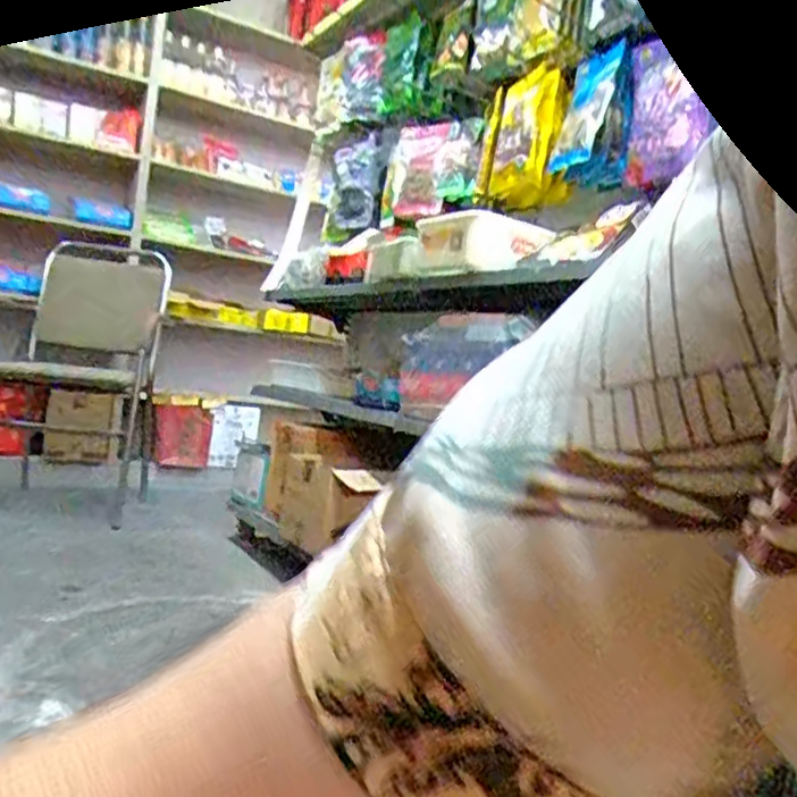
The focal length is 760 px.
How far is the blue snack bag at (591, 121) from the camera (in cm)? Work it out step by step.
Edge pixels: (625, 39), (581, 185)
Real span ≈ 28.9 cm
Apparent span = √((625 - 581)² + (185 - 39)²) = 152 px
Depth = focal length · real span / apparent span = 760 · 28.9 / 152 = 144.5 cm
